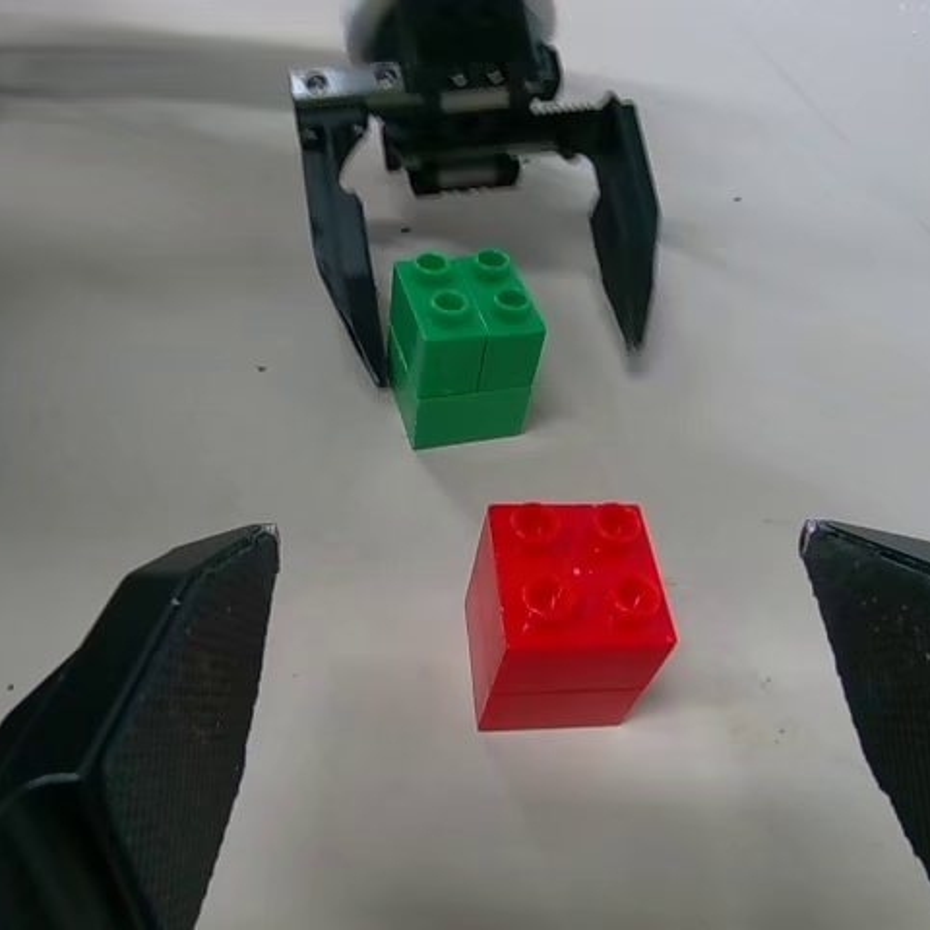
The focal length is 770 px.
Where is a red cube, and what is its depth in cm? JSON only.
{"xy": [566, 611], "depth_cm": 13.0}
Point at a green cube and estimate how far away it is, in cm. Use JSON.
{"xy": [469, 345], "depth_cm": 17.9}
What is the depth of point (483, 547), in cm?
14.8
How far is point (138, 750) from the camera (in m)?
0.06
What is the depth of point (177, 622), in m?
0.07
